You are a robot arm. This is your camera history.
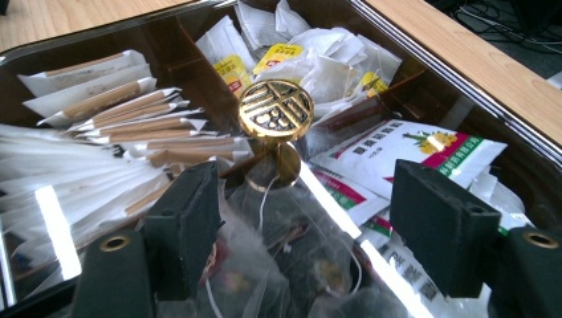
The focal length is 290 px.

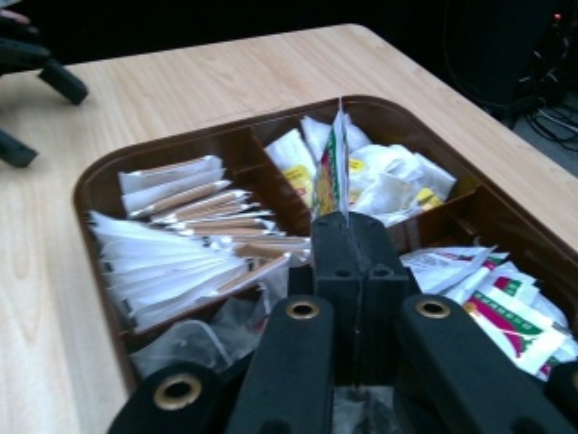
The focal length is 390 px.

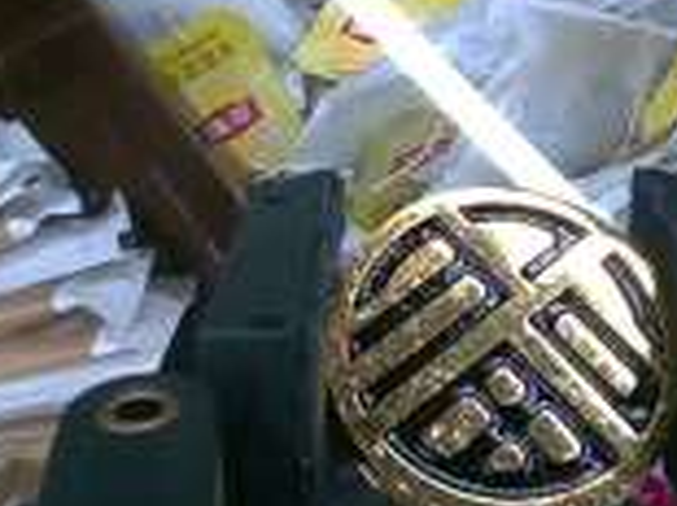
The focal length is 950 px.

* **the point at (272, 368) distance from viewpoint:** 0.072 metres
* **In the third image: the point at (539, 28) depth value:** 0.162 metres
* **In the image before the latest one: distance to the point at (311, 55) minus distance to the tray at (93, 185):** 0.254 metres
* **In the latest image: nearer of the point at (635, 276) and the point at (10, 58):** the point at (635, 276)
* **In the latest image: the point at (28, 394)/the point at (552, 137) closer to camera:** the point at (28, 394)
